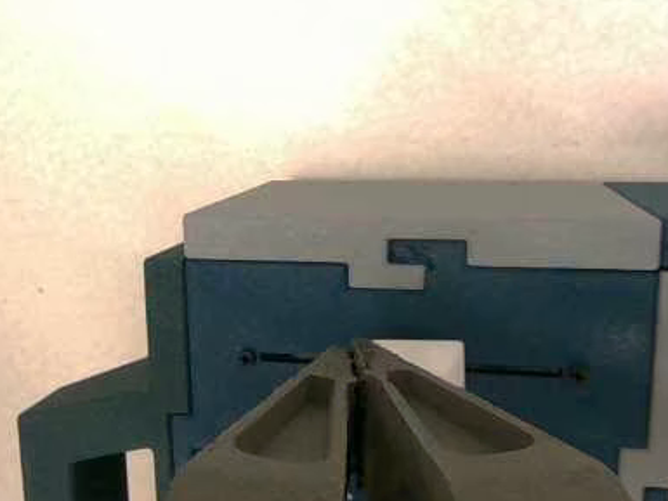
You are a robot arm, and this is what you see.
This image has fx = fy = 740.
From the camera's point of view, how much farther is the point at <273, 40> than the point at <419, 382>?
The point at <273, 40> is farther by 12.6 cm.

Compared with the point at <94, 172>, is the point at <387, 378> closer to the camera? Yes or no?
yes

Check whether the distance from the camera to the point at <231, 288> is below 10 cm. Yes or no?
no

